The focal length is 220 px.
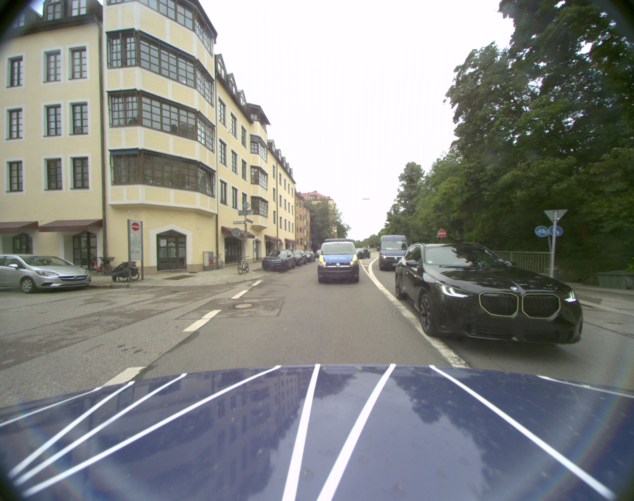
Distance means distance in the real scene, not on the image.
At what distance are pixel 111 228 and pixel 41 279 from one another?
18.0 feet

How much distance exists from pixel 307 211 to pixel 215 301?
2074 inches

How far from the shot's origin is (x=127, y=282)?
10.2m

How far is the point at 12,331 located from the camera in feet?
15.4

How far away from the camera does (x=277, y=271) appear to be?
55.8 feet

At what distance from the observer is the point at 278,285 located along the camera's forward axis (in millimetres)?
10540

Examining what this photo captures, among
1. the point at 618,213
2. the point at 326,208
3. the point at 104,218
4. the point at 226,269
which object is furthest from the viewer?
the point at 326,208

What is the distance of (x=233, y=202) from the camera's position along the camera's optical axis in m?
19.4

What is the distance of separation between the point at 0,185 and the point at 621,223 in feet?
109

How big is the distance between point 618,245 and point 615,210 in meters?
3.44

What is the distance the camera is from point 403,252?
15121 mm

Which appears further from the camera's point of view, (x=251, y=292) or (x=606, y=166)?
(x=606, y=166)

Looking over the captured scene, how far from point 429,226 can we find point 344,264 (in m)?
18.7

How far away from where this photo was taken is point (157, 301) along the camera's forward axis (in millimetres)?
7483

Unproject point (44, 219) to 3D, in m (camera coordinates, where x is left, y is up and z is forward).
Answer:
(16.29, 1.99, 13.25)

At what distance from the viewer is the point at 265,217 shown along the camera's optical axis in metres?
24.8

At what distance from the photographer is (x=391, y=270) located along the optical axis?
16.6m

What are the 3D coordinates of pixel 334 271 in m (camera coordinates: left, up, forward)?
(-0.72, -0.80, 9.66)

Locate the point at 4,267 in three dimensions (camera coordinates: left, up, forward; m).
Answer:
(12.10, -0.54, 8.60)

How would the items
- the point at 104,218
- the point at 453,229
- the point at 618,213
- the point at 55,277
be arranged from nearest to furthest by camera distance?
1. the point at 55,277
2. the point at 618,213
3. the point at 104,218
4. the point at 453,229

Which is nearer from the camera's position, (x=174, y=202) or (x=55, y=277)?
(x=55, y=277)

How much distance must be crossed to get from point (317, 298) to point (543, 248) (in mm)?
17266
